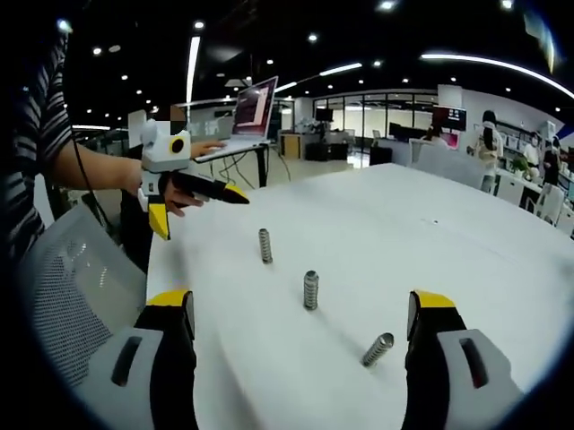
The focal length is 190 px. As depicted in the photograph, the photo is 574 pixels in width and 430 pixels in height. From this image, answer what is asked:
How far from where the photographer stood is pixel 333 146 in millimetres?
4885

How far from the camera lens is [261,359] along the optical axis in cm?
14.6

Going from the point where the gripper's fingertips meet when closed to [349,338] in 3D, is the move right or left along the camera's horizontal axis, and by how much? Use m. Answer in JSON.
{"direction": "right", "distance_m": 0.054}

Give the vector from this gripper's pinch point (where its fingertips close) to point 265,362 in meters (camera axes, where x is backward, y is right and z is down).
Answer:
(-0.018, -0.033, 0.087)

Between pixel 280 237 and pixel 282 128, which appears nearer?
pixel 280 237

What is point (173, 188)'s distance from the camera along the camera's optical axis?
27.6 cm

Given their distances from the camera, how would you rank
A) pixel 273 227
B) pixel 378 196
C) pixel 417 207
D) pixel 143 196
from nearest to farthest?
pixel 143 196 → pixel 273 227 → pixel 417 207 → pixel 378 196

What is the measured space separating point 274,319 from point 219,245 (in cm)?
19.7

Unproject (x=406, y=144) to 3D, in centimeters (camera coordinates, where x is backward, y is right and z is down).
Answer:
(-365.7, 259.2, -158.0)

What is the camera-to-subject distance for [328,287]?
0.785 ft

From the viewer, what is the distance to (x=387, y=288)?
22.4 cm

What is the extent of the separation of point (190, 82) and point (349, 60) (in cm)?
416.8

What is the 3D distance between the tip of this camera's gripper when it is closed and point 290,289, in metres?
0.122

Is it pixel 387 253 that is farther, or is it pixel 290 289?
pixel 387 253

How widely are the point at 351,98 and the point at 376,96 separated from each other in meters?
0.813

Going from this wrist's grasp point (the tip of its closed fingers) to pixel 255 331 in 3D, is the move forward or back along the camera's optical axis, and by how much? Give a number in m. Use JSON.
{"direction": "forward", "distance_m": 0.053}

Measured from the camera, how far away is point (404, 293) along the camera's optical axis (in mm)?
210

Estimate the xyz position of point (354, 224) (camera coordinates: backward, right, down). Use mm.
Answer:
(-395, 129, 25)

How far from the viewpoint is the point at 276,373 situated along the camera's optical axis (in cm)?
13.2

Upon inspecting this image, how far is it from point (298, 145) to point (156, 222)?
16.541 feet

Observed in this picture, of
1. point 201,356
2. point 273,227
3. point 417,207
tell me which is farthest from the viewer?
point 417,207

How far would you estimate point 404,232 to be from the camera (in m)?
0.350

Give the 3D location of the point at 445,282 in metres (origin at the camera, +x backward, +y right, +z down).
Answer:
(-0.208, 0.229, 0.107)

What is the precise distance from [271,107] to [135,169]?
495mm

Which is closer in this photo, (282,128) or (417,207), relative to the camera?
(417,207)

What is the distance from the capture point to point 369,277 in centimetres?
24.9

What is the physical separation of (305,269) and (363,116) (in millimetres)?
5701
